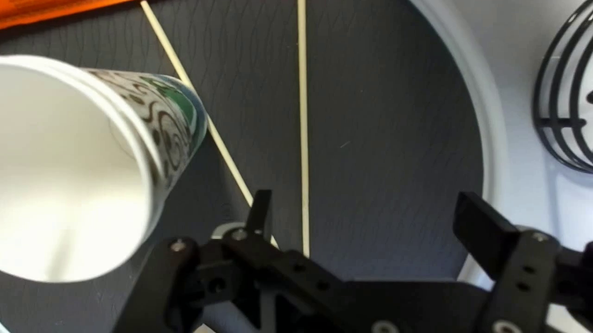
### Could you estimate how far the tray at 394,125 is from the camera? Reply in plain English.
The distance between the camera and the tray at 394,125 comes out to 25.5 cm.

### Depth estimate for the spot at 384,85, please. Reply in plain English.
Looking through the camera, the spot at 384,85 is about 24.5 cm away.

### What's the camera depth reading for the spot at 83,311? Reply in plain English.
As far as I can tell, the spot at 83,311 is 28.8 cm from the camera.

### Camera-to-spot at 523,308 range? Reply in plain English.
The camera is separated from the spot at 523,308 by 7.5 cm.

